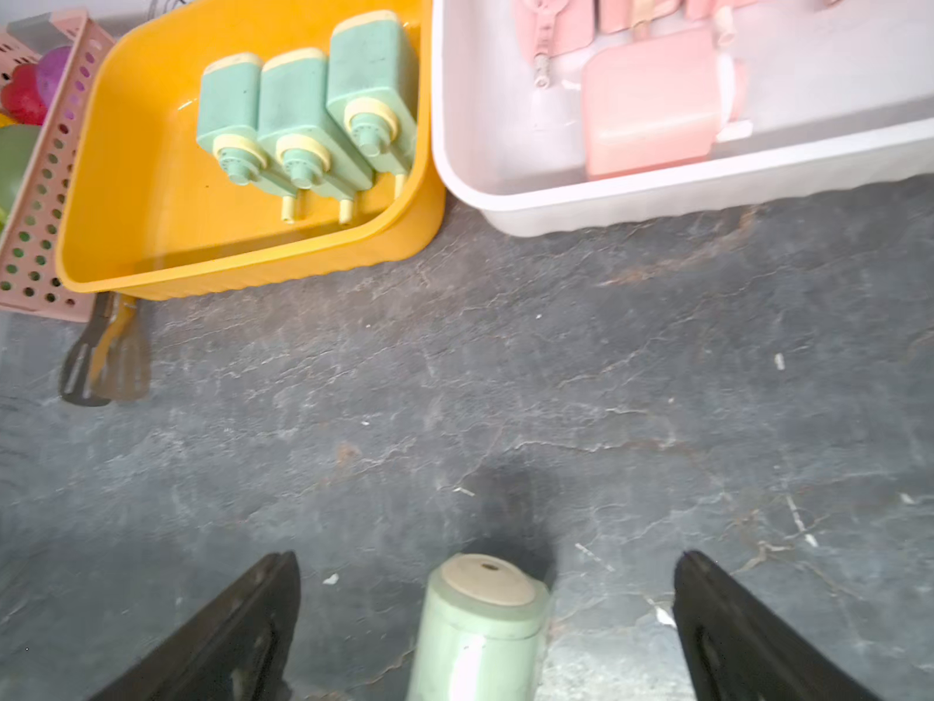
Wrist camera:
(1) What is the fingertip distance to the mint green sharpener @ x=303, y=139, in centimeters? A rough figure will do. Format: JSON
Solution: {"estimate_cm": 28}
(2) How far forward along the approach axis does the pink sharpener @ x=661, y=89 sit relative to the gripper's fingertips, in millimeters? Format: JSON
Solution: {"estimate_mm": 167}
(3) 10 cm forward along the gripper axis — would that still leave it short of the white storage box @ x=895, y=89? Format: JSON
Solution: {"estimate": true}
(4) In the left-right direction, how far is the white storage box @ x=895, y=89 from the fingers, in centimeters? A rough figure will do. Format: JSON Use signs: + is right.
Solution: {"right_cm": 24}
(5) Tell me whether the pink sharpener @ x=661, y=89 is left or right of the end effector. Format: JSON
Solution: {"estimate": "right"}
